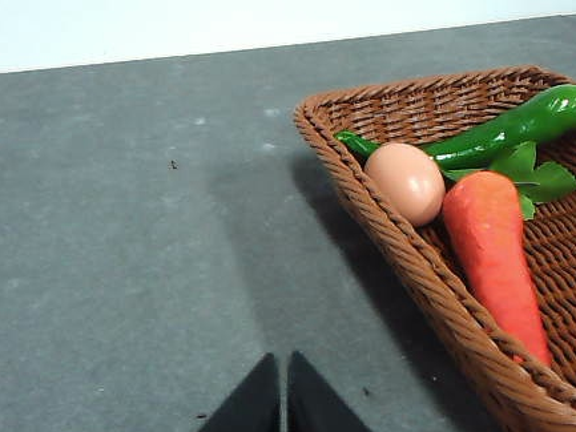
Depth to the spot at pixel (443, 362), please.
0.287 meters
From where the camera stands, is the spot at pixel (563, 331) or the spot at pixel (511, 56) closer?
The spot at pixel (563, 331)
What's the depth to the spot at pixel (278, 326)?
0.312 meters
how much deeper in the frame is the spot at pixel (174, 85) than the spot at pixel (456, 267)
0.307 meters
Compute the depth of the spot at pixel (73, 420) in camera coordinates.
0.266 meters
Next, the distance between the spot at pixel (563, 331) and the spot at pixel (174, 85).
0.463 meters
